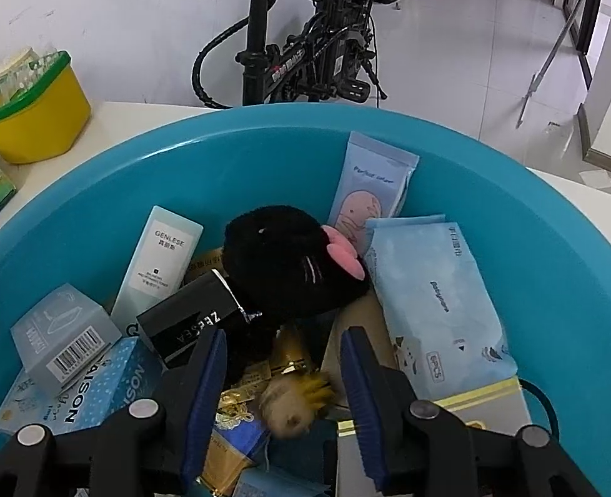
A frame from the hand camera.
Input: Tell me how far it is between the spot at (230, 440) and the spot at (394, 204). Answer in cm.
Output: About 13.8cm
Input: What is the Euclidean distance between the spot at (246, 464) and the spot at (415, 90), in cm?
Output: About 162.9cm
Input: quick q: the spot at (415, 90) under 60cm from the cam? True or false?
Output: False
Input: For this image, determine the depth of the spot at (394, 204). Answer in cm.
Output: About 17.7cm
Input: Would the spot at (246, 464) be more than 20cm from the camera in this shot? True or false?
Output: False
